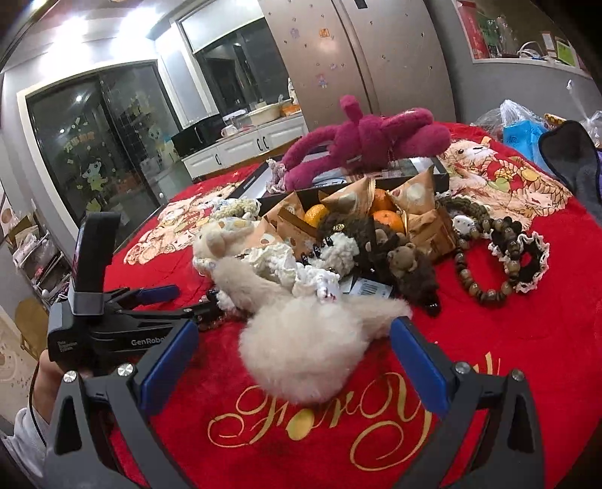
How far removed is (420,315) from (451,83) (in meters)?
1.485

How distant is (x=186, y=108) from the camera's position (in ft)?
6.439

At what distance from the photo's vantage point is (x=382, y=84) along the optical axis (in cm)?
93.3

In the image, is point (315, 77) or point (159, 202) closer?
point (315, 77)

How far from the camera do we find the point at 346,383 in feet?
0.401

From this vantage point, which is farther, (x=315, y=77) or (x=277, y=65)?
(x=277, y=65)

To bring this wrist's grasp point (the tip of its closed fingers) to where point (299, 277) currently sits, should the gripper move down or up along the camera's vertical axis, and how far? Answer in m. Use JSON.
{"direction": "up", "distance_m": 0.022}

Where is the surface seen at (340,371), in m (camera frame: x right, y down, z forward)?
(0.021, 0.055, 0.095)

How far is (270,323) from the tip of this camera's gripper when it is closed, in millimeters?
25

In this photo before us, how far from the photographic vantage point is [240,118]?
1.866 meters

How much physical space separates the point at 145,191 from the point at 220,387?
2.159 meters

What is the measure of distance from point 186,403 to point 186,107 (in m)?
2.702

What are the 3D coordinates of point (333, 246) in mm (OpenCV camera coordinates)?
(29, -4, 172)

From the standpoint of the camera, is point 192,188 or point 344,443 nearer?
point 344,443

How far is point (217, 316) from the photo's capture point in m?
0.198

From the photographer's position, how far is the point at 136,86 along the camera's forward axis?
1445 mm

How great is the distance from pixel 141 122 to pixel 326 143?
88.65 inches

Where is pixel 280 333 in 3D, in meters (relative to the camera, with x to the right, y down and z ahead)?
(-0.007, 0.038, 0.102)

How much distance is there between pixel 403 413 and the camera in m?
0.094

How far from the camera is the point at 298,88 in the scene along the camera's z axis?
1066mm

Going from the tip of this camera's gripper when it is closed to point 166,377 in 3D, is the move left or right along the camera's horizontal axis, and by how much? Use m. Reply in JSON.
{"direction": "left", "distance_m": 0.054}

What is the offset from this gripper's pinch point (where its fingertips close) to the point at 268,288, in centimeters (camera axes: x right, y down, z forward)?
(-1.6, -1.6, -0.2)

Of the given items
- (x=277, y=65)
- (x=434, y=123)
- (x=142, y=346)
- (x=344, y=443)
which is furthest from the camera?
(x=277, y=65)

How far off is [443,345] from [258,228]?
174 millimetres

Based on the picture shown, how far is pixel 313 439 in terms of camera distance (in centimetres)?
9.9

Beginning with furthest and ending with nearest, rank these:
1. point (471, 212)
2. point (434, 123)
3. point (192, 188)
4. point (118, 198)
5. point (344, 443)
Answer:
point (118, 198)
point (192, 188)
point (434, 123)
point (471, 212)
point (344, 443)

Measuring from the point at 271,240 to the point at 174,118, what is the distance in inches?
104.97
